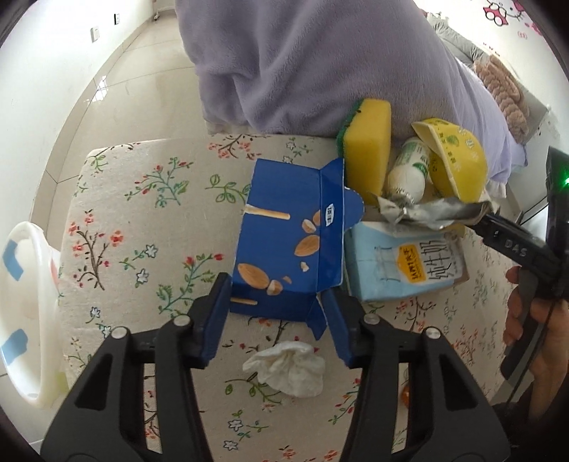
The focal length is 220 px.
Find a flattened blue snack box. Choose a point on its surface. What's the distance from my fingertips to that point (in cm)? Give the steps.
Where the fingertips would meet: at (275, 281), depth ≈ 13.1 cm
Flattened blue snack box: at (292, 227), depth ≈ 12.4 cm
Ahead = object depth - fingertip depth = 12.4 - 13.1 = -0.7 cm
Right of the fingertips ≈ 1.0 cm
Down from the fingertips ≈ -3.3 cm
Total distance = sqrt(ahead^2 + right^2 + down^2) = sqrt((-0.7)^2 + 1.0^2 + (-3.3)^2) = 3.5 cm
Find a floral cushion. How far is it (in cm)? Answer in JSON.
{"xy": [142, 213], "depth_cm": 13.2}
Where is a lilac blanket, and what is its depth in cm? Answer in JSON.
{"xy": [302, 64], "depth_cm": 15.1}
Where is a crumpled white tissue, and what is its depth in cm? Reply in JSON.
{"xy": [288, 370], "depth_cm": 9.5}
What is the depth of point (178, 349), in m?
0.060
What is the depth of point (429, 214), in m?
0.107
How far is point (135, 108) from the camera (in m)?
0.613
